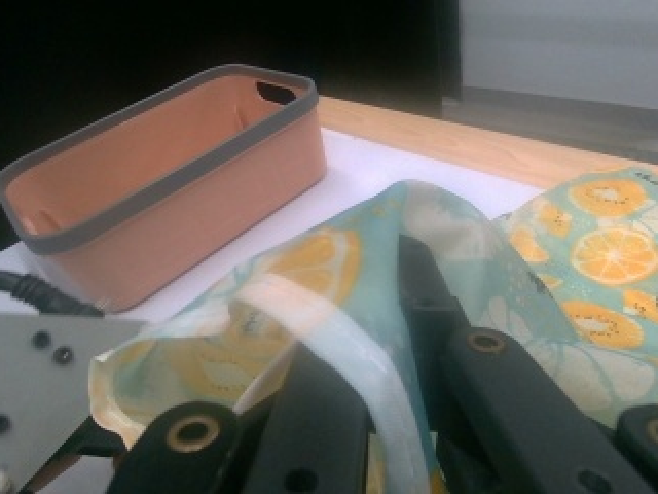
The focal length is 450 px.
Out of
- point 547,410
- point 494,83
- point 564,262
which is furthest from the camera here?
point 494,83

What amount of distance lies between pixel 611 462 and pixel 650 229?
29.7cm

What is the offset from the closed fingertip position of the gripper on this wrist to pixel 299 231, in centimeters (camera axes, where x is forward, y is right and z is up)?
(28.0, -3.8, 2.0)

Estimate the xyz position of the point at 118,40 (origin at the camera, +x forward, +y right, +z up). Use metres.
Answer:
(0.667, -0.312, 0.307)

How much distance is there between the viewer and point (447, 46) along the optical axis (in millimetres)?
1703

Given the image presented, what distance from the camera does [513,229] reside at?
31.1 centimetres

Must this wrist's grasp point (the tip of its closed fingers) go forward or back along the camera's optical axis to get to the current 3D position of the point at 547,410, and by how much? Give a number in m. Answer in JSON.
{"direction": "back", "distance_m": 0.056}

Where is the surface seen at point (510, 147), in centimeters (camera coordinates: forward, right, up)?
(45.8, 19.0, 10.4)

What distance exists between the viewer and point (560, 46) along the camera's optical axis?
1464 mm

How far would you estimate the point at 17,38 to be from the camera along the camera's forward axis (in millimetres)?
584

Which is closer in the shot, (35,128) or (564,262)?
(564,262)

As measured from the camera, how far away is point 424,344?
7.8cm

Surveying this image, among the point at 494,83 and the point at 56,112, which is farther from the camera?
the point at 494,83

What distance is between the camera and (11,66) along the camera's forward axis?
588 mm

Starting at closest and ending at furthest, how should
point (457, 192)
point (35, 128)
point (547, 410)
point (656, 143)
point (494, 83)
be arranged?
point (547, 410)
point (457, 192)
point (35, 128)
point (656, 143)
point (494, 83)

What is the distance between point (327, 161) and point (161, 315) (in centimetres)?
22.9

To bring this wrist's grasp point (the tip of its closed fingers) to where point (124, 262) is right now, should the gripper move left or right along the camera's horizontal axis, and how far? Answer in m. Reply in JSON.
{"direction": "left", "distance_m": 0.168}

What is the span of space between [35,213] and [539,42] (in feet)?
5.281

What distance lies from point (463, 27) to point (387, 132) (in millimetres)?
1393

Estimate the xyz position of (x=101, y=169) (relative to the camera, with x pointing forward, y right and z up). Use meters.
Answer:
(0.490, -0.246, 0.084)

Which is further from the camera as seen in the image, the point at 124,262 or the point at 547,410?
the point at 124,262

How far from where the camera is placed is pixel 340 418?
0.191 feet

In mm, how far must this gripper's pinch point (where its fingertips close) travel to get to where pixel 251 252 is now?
286

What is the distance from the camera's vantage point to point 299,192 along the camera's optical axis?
0.433m

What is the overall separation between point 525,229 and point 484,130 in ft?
0.727

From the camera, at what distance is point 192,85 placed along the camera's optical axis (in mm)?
528

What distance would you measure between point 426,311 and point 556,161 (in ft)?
1.350
